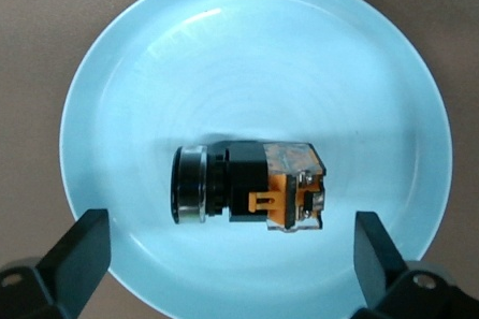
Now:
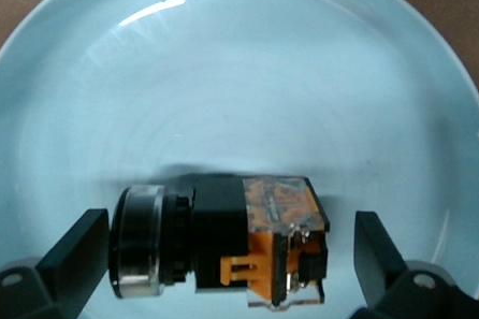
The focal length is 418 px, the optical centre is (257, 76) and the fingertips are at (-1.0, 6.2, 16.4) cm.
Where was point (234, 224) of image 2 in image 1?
[258, 170]
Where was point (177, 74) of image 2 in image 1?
[215, 65]
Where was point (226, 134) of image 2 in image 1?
[250, 110]
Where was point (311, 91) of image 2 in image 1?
[314, 79]
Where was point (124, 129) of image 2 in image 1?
[174, 106]
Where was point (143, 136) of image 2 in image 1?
[188, 112]
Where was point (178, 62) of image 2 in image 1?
[215, 56]
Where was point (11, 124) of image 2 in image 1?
[91, 103]
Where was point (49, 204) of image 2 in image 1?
[116, 164]
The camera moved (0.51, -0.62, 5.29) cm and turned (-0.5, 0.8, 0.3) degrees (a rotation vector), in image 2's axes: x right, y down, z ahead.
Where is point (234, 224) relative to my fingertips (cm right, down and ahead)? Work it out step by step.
In image 1: (258, 170)
Lens distortion: small
Without the rotation = (258, 170) rotated by (0.5, -0.8, -0.3) degrees = (253, 166)
Parallax in y = 166 − 224 = -58 px
Pixels from centre = 166 − 76 = 90 px
Depth = (focal length × move down − pixels from centre × move ahead) / parallax = (418 × (-0.62) − 90 × 5.29) / (-58) = (-259.16 − 476.1) / (-58) = -735.26 / (-58) = 12.7 cm
Right of the camera = (x − centre x) × depth / focal length = (234 − 257) × 12.7 / 418 = -0.7 cm
Down from the camera = (y − centre y) × depth / focal length = (224 − 76) × 12.7 / 418 = 4.5 cm
Offset = (right, down, depth) − fingertips = (-0.7, 4.5, 12.7) − (-1.0, 6.2, 16.4) = (0.3, -1.7, -3.7) cm
Between the fingers? no
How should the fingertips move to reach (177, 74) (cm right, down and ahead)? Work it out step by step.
In image 1: (215, 65)
Lens distortion: small
Without the rotation = (215, 65) rotated by (0.5, -0.8, -0.3) degrees = (209, 62)
Parallax in x = 209 − 177 = 32 px
Pixels from centre = 209 − 257 = -48 px
Depth = (focal length × move right − pixels from centre × move ahead) / parallax = (418 × 0.51 − (-48) × 5.29) / 32 = (213.18 − (-253.92)) / 32 = 467.1 / 32 = 14.6 cm
Right of the camera = (x − centre x) × depth / focal length = (177 − 257) × 14.6 / 418 = -2.8 cm
Down from the camera = (y − centre y) × depth / focal length = (74 − 76) × 14.6 / 418 = -0.1 cm
Offset = (right, down, depth) − fingertips = (-2.8, -0.1, 14.6) − (-1.0, 6.2, 16.4) = (-1.8, -6.3, -1.8) cm
Between the fingers? no
